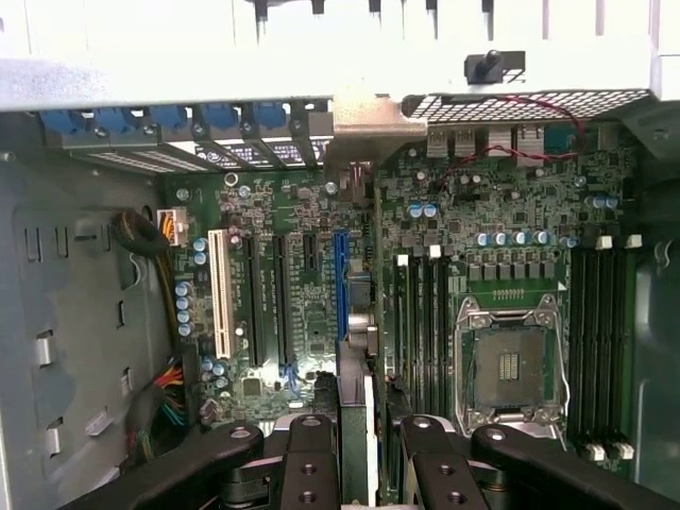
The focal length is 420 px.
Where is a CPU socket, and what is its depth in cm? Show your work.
Pixel: (511, 377)
Edge pixels: (456, 368), (564, 366)
Size in pixels = √((564 − 456)² + (368 − 366)²) = 108 px
Real size ≈ 7.7 cm
Depth = focal length × real size ÷ size in pixels = 420 × 7.7 ÷ 108 = 29.9 cm
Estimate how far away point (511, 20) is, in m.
0.29
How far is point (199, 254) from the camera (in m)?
0.28
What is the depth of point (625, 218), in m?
0.29
